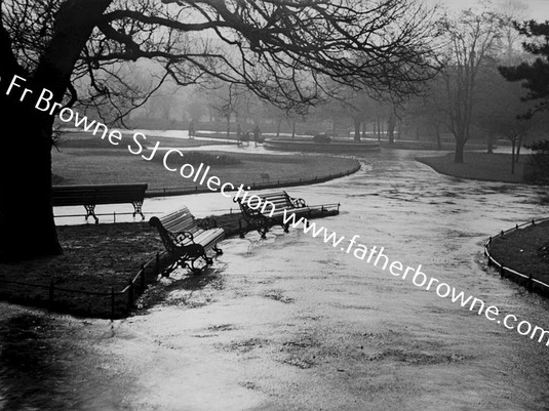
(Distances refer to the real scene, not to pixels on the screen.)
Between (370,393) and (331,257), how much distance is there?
746cm

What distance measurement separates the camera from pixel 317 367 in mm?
7331

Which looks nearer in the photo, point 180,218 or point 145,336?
point 145,336

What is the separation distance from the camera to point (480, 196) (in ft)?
96.0

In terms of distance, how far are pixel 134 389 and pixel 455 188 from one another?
28.2 m

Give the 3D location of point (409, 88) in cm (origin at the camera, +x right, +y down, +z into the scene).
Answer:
(307, -265, 1485)

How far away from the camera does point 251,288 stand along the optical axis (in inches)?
436

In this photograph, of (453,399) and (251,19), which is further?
(251,19)

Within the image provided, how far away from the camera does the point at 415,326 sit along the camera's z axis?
9105mm

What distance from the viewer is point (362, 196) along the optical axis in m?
26.9

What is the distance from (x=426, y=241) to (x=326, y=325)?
8.10 meters

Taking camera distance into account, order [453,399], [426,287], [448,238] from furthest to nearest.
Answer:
1. [448,238]
2. [426,287]
3. [453,399]

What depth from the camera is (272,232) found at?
17.4 m

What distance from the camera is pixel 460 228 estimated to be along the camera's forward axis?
19.0 m

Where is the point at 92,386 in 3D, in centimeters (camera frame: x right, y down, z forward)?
(-186, 186, 671)

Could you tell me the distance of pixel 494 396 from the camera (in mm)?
6657

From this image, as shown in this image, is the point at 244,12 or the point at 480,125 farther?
the point at 480,125

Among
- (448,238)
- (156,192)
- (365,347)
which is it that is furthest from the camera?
(156,192)

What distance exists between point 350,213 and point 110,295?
41.2 ft

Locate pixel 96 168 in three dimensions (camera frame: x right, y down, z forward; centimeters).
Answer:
(-984, -205, 3629)

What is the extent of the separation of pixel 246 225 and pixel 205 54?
4868mm

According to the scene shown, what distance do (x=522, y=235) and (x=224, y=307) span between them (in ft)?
33.7

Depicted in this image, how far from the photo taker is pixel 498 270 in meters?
13.1
